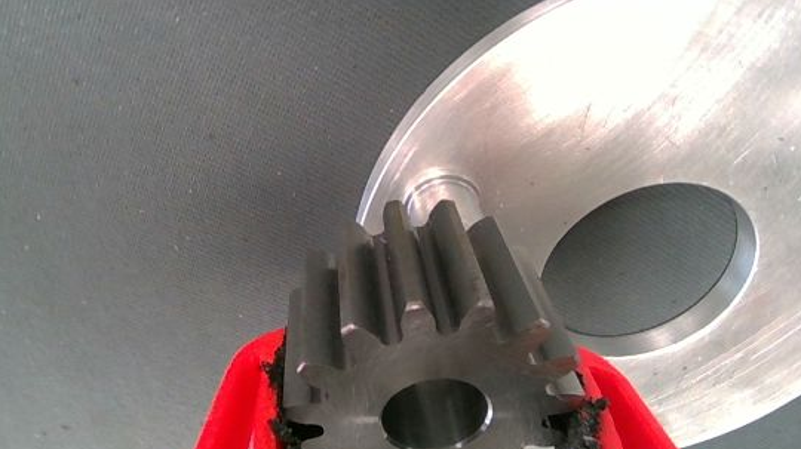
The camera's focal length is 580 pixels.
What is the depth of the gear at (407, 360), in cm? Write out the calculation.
Real size ≈ 3.7 cm
Edge pixels: (291, 419), (543, 293)
Apparent size = sqrt((543 - 291)^2 + (419 - 293)^2) = 282 px
Depth = focal length * real size / apparent size = 580 * 3.7 / 282 = 7.6 cm
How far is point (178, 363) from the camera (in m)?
0.15
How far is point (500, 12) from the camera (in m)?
0.11
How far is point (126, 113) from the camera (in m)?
0.11
